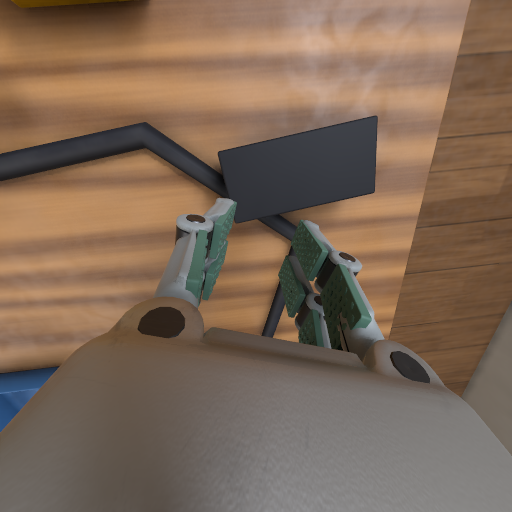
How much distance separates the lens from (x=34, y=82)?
0.164 m

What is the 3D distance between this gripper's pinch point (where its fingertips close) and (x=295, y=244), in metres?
0.027

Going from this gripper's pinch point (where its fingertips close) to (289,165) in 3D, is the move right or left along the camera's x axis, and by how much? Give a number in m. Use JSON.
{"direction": "right", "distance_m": 0.025}

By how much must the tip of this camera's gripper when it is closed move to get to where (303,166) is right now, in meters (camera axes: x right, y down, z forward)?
(0.037, -0.073, 0.029)

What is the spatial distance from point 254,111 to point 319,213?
0.125 m

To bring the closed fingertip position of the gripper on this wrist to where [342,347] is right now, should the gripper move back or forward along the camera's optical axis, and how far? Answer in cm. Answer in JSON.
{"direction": "back", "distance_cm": 6.6}

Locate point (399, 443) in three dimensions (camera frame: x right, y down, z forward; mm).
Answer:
(22, 28, 29)

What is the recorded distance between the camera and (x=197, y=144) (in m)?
0.190

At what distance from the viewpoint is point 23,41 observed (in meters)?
0.154

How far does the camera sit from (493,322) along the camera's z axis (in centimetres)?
134.2

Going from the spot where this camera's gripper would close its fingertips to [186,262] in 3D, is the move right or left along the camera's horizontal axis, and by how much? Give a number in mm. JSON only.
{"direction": "left", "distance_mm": 24}

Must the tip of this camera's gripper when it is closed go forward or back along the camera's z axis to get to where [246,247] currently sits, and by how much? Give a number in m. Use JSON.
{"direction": "forward", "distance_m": 0.106}

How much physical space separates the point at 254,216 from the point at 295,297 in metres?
0.087

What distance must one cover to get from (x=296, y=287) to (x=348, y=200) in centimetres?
15.8

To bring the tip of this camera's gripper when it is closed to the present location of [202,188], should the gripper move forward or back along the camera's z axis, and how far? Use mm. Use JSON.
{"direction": "forward", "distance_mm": 77}

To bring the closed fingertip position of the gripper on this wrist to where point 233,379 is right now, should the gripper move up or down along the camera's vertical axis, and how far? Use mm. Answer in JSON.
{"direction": "down", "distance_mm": 22}

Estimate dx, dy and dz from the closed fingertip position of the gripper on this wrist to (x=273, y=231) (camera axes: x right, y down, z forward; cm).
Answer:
(1.9, -2.8, 10.1)

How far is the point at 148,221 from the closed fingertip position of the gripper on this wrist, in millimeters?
156

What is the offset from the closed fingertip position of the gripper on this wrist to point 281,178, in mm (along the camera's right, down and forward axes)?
(19, -63, 31)

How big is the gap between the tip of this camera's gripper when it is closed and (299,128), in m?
0.146
